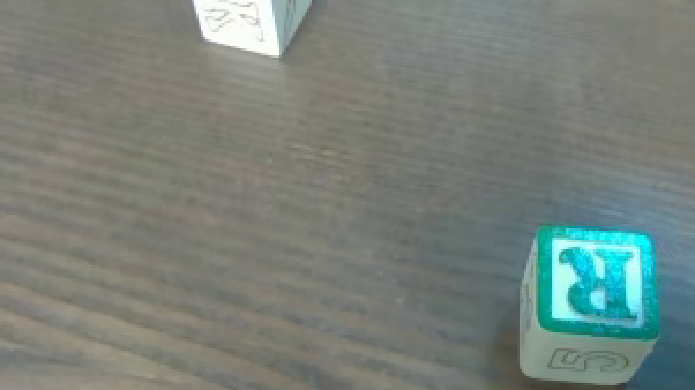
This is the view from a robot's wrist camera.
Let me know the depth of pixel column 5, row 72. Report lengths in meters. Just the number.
0.269

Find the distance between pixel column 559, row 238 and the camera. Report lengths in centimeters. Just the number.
18.2

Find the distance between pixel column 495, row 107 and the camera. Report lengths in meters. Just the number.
0.249

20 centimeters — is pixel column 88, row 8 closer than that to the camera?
Nope

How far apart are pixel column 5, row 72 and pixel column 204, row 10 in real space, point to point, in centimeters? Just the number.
6.9

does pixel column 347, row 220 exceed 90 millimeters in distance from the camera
Yep

